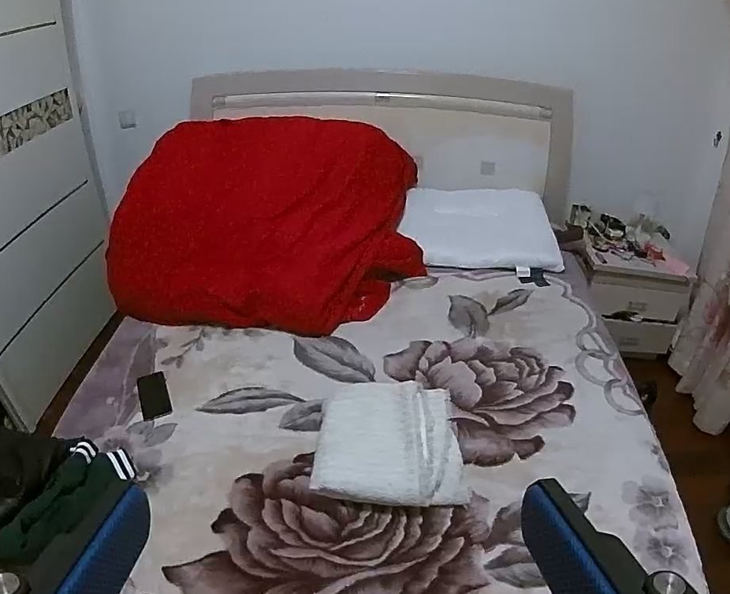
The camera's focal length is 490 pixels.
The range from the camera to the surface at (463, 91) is 1.66 metres.
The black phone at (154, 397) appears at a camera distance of 1.06 metres.
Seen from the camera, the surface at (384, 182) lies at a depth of 1.54 metres.
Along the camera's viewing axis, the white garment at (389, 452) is 0.85 metres out.
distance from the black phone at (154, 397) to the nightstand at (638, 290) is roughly 1.71 metres
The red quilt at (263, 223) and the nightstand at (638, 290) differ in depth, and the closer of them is the red quilt.
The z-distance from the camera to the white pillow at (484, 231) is 1.62 metres.
